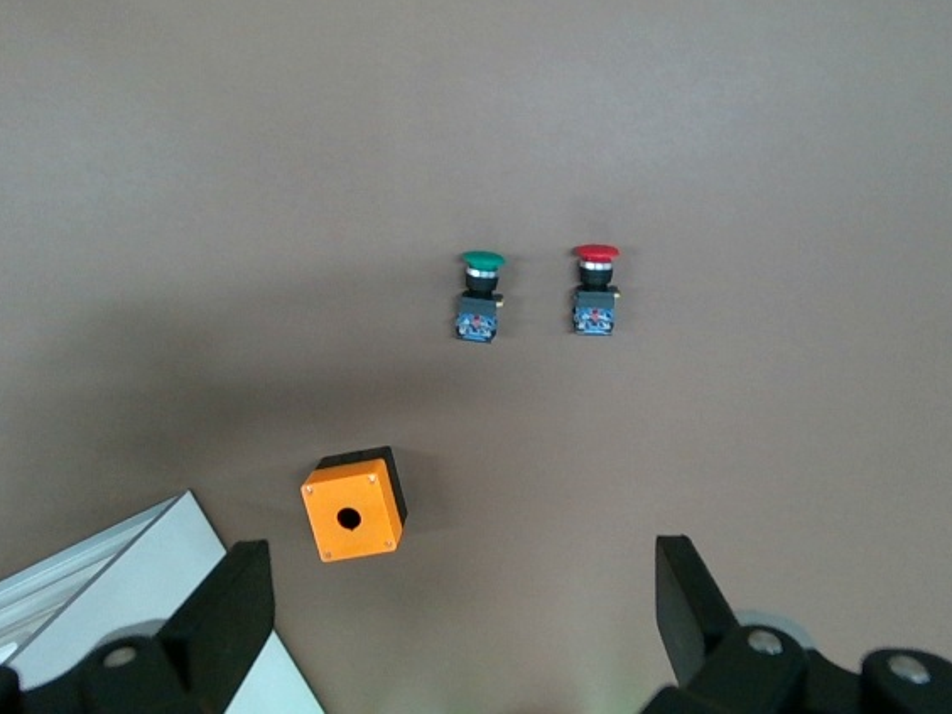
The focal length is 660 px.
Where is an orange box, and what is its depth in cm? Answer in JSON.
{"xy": [355, 502], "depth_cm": 58.8}
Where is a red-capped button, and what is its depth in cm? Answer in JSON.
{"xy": [598, 254], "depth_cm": 57.5}
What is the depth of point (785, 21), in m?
0.555
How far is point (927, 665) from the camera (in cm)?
9.4
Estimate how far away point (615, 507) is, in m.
0.648
